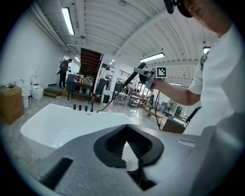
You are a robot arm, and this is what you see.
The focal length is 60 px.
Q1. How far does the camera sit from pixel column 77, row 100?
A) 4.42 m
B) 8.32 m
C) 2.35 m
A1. C

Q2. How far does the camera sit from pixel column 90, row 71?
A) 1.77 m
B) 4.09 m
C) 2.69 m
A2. B

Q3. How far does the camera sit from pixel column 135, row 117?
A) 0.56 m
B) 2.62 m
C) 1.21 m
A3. B

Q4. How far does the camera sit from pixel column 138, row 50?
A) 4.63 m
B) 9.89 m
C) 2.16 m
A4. C

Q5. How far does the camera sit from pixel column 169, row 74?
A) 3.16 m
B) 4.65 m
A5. A

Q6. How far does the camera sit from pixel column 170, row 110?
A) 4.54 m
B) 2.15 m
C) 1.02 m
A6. A

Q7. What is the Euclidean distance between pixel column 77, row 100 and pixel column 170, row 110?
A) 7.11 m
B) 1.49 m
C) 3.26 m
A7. A

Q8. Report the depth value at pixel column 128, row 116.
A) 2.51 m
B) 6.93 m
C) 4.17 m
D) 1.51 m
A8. A

